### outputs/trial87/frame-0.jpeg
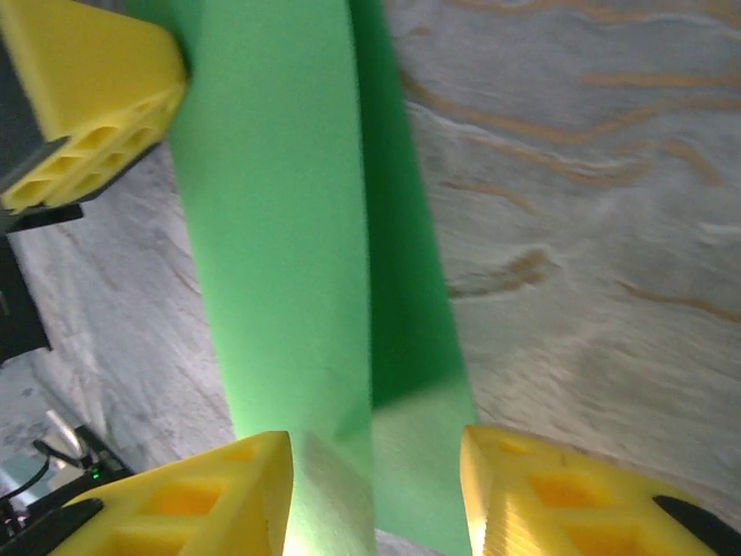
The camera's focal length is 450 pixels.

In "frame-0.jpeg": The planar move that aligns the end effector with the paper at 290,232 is 2.3 cm to the left and 3.1 cm up.
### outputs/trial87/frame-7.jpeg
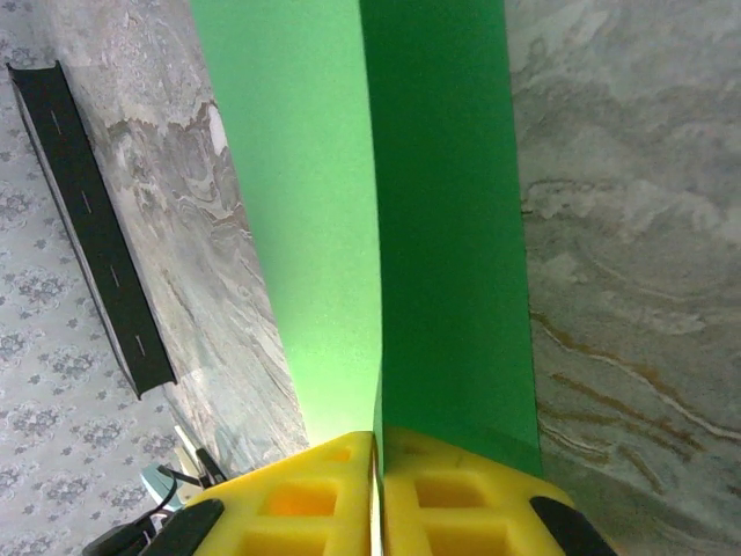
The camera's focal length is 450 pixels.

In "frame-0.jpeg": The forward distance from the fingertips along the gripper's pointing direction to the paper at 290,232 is 4.6 cm.
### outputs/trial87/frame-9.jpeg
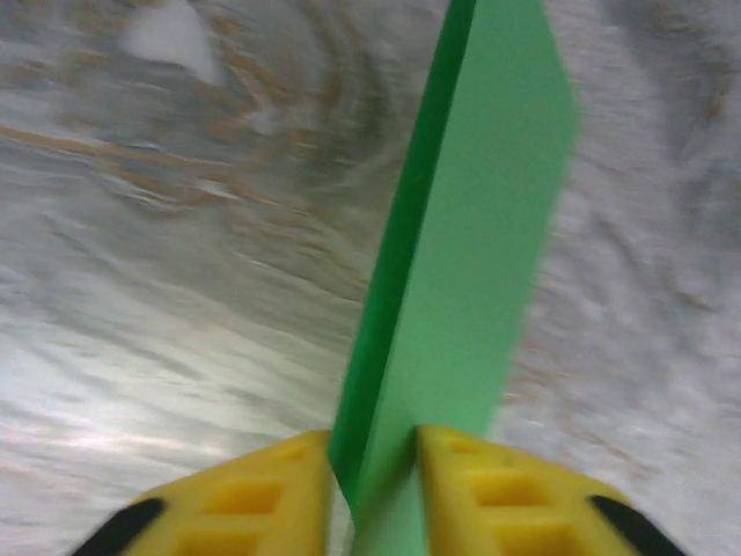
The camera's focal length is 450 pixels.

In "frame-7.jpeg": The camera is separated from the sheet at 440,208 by 8.1 cm.
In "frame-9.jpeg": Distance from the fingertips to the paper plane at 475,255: 4.9 cm.
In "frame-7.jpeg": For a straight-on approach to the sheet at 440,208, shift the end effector 1.1 cm to the right and 4.9 cm up.
